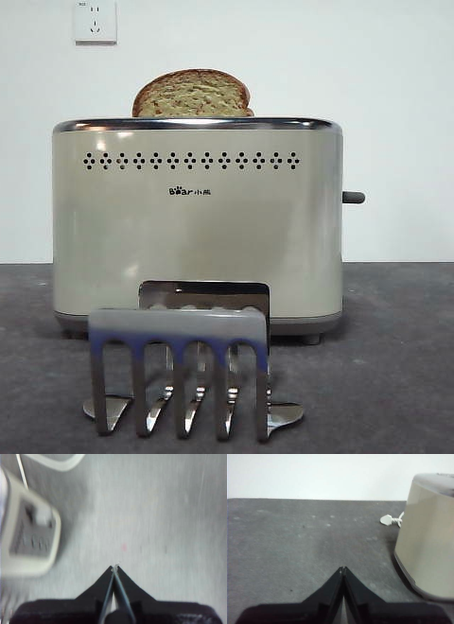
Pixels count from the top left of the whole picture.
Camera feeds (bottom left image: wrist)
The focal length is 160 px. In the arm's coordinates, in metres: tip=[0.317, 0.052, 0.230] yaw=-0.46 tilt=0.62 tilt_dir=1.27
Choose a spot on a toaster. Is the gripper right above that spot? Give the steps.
Toaster: at (30, 528)
Going straight down, the gripper lands at: (126, 574)
Error right in the image ≈ -0.142 m
Error up in the image ≈ 0.066 m
Image right, in the arm's axes = (cos(yaw), sin(yaw)) = (cos(-0.46), sin(-0.46)) = (0.896, -0.444)
Image up, in the arm's axes = (-sin(yaw), cos(yaw)) = (0.444, 0.896)
Move = error right × image right + error up × image up = -0.142 × (0.896, -0.444) + 0.066 × (0.444, 0.896) = (-0.098, 0.122) m
New position = tip + move = (0.317, 0.052) + (-0.098, 0.122) = (0.219, 0.174) m
Length of the move = √((-0.098)² + 0.122²) = 0.156 m
Lined up (within 0.02 m)? 0.156 ≥ 0.02, so no
